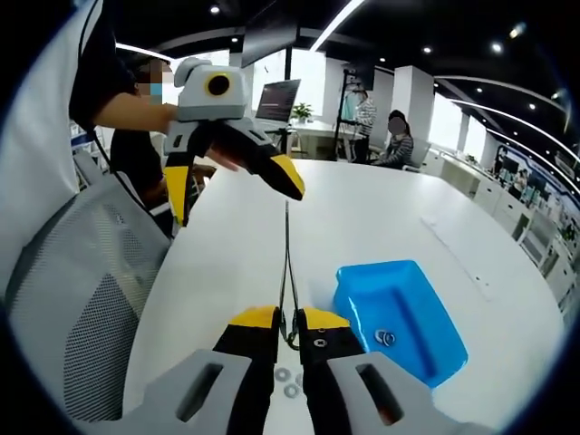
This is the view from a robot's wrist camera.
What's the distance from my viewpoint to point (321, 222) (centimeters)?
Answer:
38.2 centimeters
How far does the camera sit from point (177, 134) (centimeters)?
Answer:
15.1 centimeters
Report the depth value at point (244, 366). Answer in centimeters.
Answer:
4.9 centimeters
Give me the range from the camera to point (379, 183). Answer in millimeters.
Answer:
621 millimeters
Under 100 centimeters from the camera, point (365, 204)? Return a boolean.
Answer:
True
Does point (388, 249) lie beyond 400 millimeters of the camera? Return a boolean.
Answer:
False
